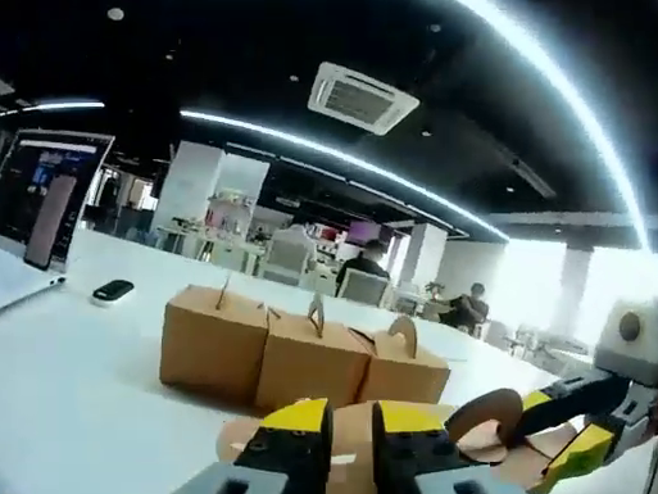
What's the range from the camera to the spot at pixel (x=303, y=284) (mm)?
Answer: About 2914 mm.
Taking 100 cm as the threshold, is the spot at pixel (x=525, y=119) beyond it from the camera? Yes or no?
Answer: Yes.
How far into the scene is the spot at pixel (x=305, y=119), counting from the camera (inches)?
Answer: About 126 in.
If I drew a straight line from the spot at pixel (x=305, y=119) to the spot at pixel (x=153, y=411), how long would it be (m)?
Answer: About 3.52 m.
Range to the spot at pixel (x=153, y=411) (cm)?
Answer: About 15 cm.
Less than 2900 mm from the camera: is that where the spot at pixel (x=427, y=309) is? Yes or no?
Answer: No.
